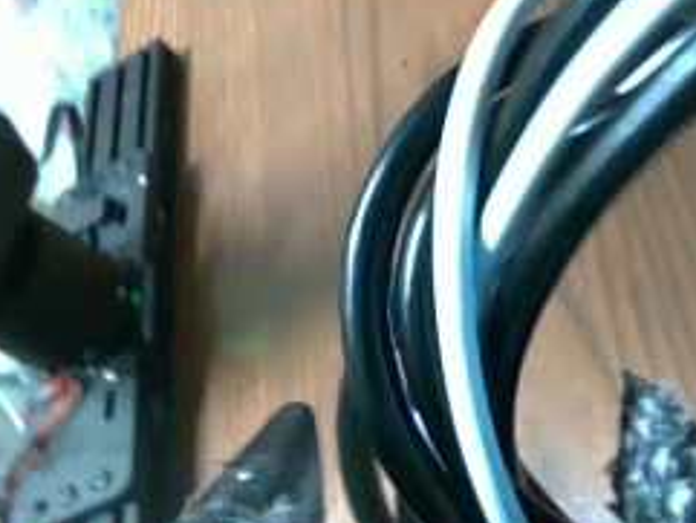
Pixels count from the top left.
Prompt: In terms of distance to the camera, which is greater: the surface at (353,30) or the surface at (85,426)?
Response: the surface at (353,30)

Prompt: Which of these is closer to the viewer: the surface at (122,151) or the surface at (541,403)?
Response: the surface at (541,403)

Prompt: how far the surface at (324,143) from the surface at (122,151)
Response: 130 mm

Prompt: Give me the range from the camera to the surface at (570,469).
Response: 333 mm

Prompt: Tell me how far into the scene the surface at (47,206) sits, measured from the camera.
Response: 554 mm

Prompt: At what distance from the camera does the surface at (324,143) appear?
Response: 490 mm

